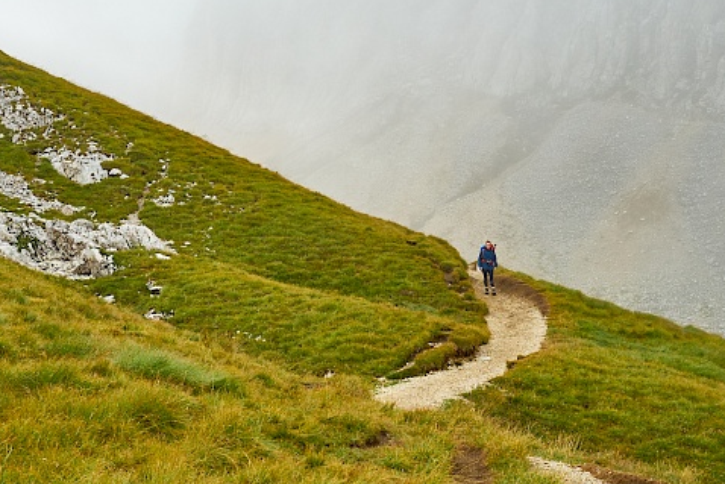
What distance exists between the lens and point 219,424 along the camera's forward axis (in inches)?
401

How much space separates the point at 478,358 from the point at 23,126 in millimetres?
45881

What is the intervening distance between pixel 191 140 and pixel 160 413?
54.9 metres

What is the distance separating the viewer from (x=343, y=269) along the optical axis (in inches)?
1459

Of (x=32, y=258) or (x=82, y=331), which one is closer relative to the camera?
(x=82, y=331)

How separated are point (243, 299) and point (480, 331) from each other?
12450 mm

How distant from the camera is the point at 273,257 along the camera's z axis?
37574mm

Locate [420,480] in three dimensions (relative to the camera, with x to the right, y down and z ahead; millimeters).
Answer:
(987, 4082, 9599)

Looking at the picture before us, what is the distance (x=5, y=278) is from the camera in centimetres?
1907

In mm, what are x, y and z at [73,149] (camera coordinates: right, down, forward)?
(-25150, -8038, 46852)

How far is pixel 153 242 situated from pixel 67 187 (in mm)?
11693

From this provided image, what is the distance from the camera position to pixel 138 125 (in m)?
57.9

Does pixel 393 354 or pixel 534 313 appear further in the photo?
pixel 534 313

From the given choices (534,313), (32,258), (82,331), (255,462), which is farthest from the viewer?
(534,313)

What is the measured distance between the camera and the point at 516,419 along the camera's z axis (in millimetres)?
20765

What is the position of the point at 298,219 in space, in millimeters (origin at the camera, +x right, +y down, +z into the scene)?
(-5280, -1838, 44853)

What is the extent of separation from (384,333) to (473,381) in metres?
4.98

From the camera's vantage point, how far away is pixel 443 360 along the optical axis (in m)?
25.1

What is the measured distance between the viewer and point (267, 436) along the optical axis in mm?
10863

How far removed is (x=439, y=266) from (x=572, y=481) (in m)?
30.5

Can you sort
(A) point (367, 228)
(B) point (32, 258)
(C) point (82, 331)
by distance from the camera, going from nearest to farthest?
(C) point (82, 331), (B) point (32, 258), (A) point (367, 228)

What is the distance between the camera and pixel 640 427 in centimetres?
2048
